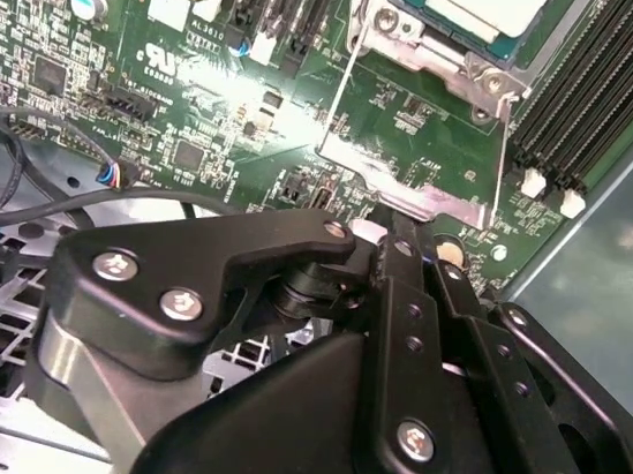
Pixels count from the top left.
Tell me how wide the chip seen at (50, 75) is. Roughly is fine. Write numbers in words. one centimetre
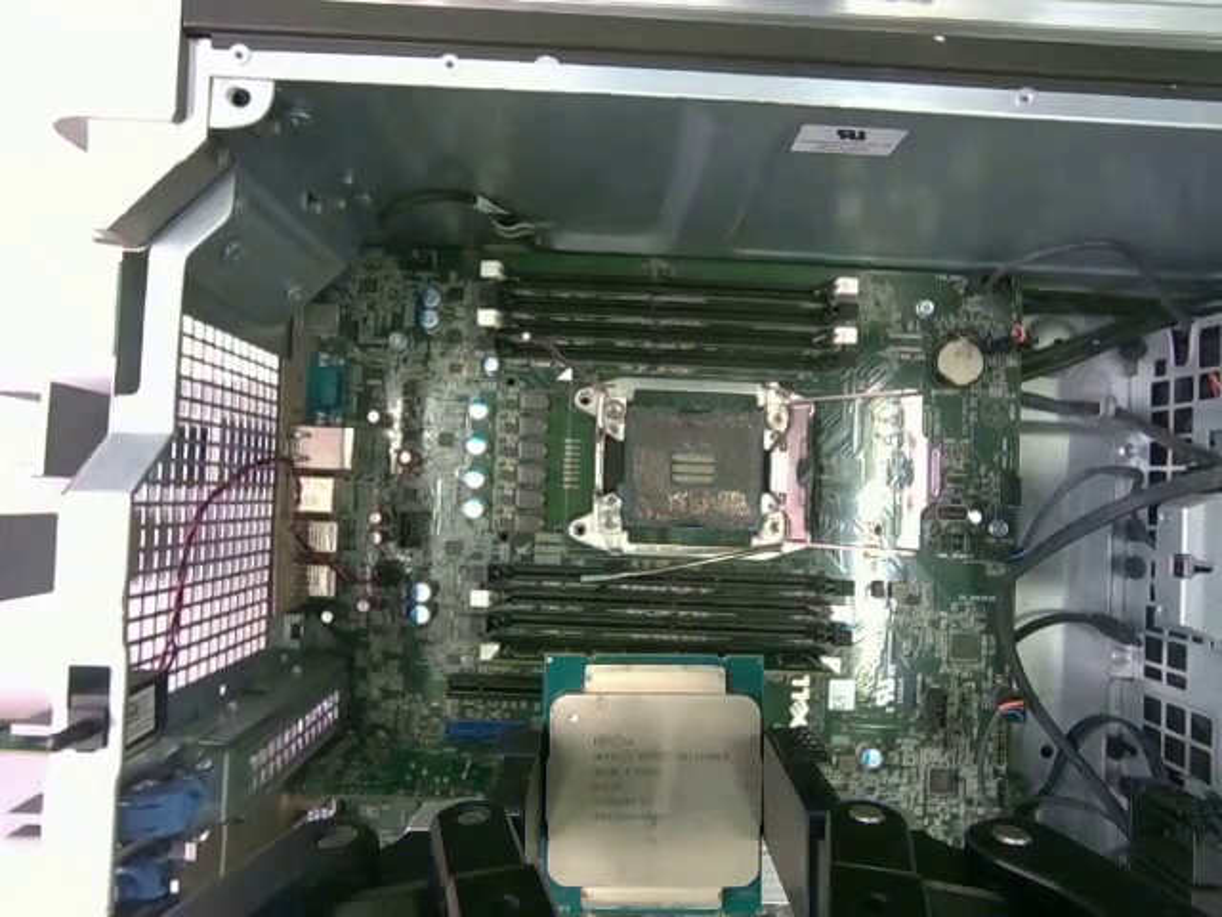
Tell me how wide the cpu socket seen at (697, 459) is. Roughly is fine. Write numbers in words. nine centimetres
